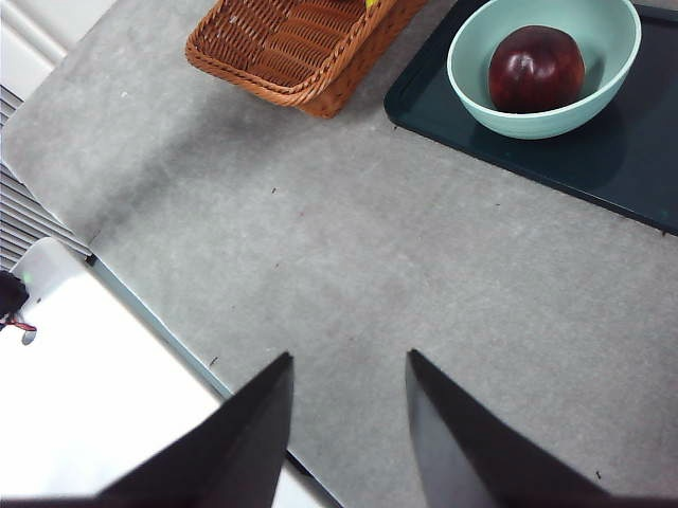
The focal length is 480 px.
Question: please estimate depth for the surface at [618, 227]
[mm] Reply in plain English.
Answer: Depth: 308 mm.

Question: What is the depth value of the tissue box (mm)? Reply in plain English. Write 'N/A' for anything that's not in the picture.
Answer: N/A

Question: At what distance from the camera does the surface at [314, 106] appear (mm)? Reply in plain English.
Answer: 415 mm or so.

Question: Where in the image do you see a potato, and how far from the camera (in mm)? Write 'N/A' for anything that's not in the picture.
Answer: N/A

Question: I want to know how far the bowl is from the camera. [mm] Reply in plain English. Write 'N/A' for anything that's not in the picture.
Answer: About 356 mm from the camera.

